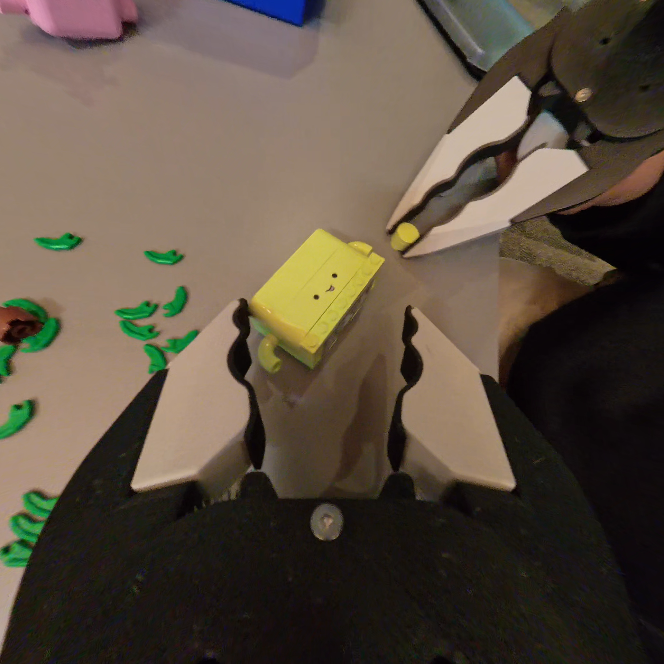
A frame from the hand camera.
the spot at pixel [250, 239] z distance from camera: 17.7 centimetres
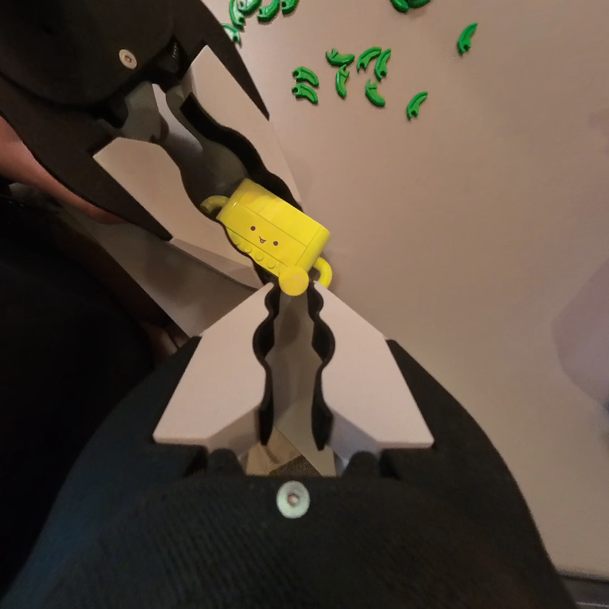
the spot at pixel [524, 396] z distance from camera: 20.4 centimetres
